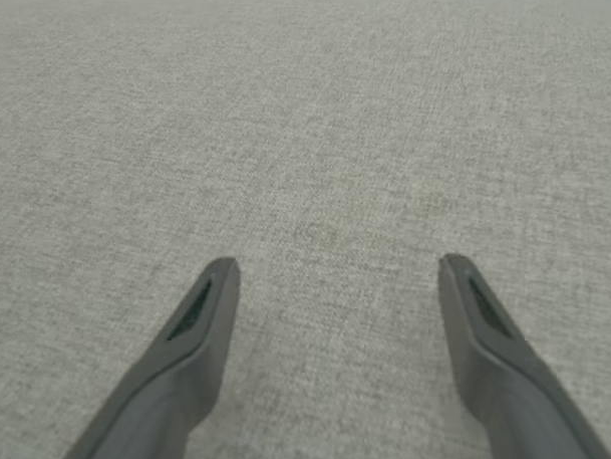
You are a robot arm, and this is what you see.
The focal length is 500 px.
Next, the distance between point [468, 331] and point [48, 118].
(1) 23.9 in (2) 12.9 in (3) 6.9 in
(3)
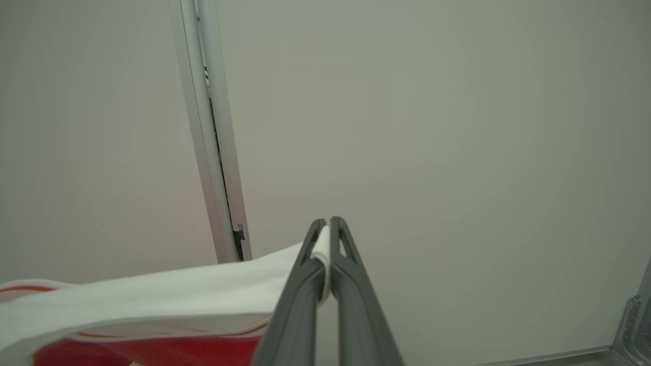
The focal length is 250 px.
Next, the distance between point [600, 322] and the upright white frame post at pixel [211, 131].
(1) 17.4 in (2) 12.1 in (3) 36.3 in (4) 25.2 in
(3)
